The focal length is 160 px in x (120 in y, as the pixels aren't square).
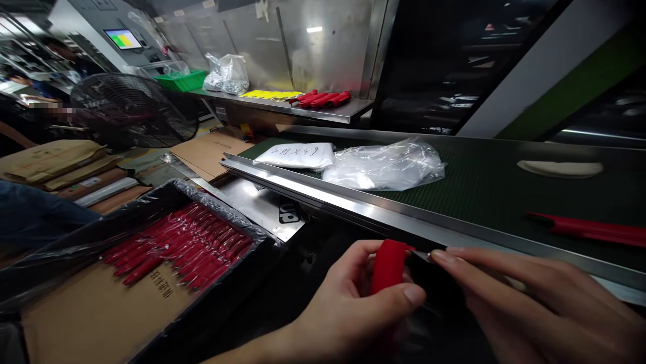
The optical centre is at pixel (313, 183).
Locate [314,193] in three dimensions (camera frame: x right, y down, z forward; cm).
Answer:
(0.3, 3.3, 38.9)

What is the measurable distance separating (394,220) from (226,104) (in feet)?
3.852

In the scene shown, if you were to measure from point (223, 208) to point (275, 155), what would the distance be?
0.833 ft

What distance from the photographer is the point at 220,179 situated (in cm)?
76.7

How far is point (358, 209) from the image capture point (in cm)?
32.3

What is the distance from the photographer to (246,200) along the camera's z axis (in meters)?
0.714

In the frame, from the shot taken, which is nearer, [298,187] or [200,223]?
[298,187]

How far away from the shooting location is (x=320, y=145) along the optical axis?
1.719 ft

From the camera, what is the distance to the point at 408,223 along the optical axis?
277 millimetres

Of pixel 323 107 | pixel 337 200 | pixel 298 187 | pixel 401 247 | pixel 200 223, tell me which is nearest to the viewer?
pixel 401 247

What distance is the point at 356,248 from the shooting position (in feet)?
0.522

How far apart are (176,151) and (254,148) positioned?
64.8cm

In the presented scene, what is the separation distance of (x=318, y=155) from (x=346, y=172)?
4.98 inches

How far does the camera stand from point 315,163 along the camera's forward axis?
447mm

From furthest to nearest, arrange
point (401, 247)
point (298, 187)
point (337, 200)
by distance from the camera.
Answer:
point (298, 187), point (337, 200), point (401, 247)

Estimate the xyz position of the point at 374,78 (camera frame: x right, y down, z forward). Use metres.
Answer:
(0.163, -0.369, 0.429)

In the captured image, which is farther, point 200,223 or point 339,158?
point 200,223

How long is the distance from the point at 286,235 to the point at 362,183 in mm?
380

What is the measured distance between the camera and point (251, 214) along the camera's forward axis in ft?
2.167

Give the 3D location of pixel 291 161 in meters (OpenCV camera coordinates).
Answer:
(-0.063, -0.081, 0.463)

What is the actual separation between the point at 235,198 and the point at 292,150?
1.382ft

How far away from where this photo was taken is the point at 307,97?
494 mm

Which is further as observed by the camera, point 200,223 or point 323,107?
point 200,223
